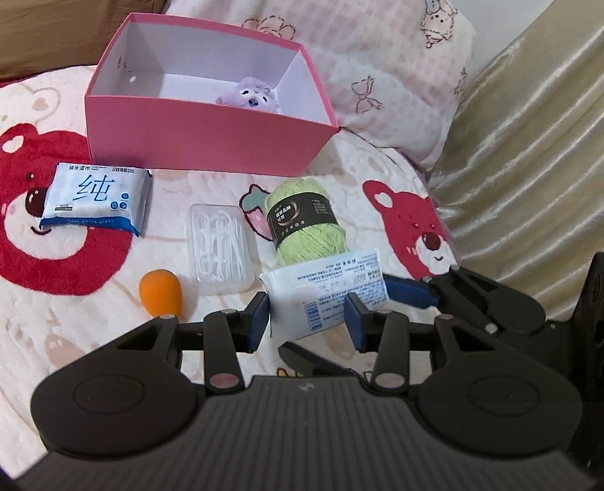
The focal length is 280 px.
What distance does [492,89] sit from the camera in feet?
2.159

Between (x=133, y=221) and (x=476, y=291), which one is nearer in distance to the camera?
(x=476, y=291)

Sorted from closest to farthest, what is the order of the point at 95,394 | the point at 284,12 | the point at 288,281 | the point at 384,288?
1. the point at 95,394
2. the point at 288,281
3. the point at 384,288
4. the point at 284,12

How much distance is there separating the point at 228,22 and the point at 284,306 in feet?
1.455

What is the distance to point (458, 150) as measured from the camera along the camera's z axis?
0.794m

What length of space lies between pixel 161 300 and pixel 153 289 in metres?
0.011

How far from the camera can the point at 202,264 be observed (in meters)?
0.249

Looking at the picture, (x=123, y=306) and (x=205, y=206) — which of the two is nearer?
(x=123, y=306)

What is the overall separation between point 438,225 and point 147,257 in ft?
1.592

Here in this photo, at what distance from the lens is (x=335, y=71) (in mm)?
439

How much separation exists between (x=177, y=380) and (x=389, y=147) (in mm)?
573

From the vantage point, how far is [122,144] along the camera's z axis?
0.242 metres

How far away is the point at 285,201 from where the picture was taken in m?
0.294

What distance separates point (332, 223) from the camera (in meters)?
0.287

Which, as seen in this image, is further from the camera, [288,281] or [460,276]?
[460,276]

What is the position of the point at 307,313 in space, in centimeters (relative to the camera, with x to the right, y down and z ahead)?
(0.1, 4.4, 14.9)

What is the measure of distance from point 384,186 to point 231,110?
0.320m

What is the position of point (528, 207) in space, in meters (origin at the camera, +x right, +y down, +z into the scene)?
(0.588, -0.068, 0.570)

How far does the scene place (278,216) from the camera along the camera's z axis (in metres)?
0.293

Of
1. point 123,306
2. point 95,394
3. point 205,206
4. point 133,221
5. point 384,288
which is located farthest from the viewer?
point 205,206

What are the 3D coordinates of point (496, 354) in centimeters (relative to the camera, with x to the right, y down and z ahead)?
(5.4, 3.4, 6.1)

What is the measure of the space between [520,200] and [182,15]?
0.857 m

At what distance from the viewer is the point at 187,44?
32.7 cm
